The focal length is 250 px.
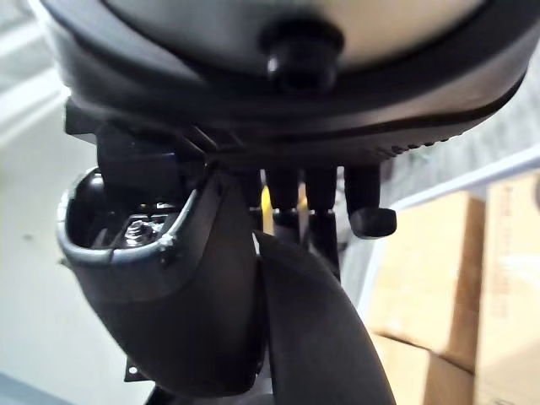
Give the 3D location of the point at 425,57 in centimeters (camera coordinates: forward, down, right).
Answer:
(5.3, -3.1, 3.2)

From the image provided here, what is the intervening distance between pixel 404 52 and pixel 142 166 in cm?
6.2

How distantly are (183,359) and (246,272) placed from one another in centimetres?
2.6

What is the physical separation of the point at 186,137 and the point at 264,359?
0.217ft

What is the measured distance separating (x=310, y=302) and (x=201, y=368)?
0.107ft

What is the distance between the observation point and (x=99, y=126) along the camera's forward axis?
0.06 m

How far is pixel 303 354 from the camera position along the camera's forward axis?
0.199 feet

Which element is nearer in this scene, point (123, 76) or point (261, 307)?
point (123, 76)

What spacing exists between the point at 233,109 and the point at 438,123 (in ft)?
0.17

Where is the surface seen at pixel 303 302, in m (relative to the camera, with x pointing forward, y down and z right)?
(0.069, 0.026, 0.008)

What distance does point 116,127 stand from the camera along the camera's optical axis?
0.06m

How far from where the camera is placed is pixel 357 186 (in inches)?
4.97

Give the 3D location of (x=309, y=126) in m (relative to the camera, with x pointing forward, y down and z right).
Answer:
(0.063, -0.020, 0.008)

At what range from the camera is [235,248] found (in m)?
0.07

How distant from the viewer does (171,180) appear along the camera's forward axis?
2.40 inches

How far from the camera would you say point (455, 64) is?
54 millimetres

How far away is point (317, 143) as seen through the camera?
0.07 metres

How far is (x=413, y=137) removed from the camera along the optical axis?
7.2 cm

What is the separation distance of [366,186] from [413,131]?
5.7 cm

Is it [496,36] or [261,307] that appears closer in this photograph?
[496,36]
